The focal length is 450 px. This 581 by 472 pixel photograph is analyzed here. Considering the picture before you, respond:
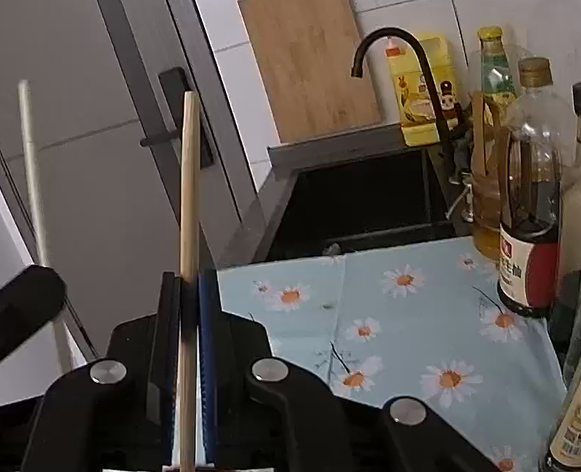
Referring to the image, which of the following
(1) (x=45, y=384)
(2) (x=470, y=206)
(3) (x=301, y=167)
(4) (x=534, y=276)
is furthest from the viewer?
(1) (x=45, y=384)

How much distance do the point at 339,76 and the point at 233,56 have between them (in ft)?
0.867

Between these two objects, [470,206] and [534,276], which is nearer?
[534,276]

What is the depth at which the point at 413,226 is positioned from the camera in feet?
3.427

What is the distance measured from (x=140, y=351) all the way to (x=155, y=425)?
2.0cm

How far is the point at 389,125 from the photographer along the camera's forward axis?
3.357 ft

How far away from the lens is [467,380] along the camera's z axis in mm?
398

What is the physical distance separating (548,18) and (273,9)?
0.683m

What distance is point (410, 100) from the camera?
939mm

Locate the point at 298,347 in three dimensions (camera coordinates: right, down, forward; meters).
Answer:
(0.013, 0.129, 0.510)

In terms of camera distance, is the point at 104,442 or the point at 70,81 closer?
the point at 104,442

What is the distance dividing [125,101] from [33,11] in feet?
1.360

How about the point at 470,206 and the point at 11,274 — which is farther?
the point at 11,274

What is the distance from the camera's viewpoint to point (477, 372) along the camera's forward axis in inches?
15.83

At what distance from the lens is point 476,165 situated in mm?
517

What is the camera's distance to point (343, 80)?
3.230ft

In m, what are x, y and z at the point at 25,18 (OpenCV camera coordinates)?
(-0.766, -0.643, 1.036)

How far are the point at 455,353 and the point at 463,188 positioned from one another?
393 mm

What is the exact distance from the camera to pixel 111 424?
0.238ft

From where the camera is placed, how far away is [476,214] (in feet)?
1.842

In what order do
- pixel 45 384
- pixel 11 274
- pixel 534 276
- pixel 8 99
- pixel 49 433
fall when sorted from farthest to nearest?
1. pixel 45 384
2. pixel 11 274
3. pixel 8 99
4. pixel 534 276
5. pixel 49 433

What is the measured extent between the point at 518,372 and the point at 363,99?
0.765 meters

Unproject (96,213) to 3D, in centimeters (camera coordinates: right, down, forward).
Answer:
(-62.2, -6.6, 134.2)
